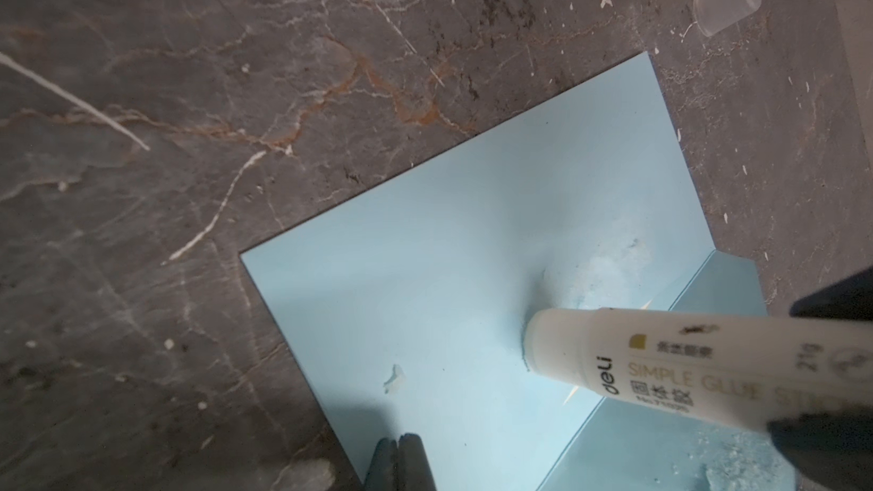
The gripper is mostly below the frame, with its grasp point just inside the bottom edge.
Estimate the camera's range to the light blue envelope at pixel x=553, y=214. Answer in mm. 140
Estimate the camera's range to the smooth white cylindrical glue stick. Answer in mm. 77
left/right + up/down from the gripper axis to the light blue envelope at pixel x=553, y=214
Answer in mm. right: 62; up: 39
